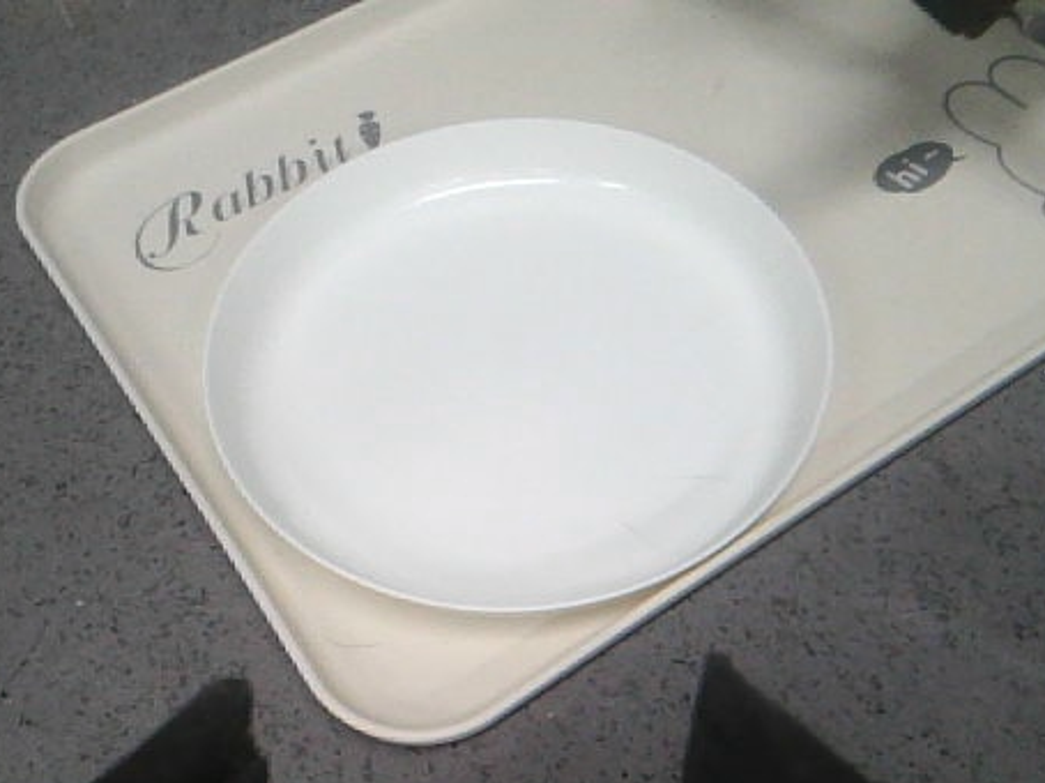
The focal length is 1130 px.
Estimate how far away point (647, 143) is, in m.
0.37
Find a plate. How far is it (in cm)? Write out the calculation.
Location: (519, 362)
Endpoints: (206, 366), (829, 366)
Span in the image = 829 - 206 = 623 px
True span ≈ 18.3 cm
Depth = focal length × true span / span in the image = 1130 × 18.3 / 623 = 33.2 cm
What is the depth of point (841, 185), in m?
0.38
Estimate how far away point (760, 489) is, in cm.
31.0
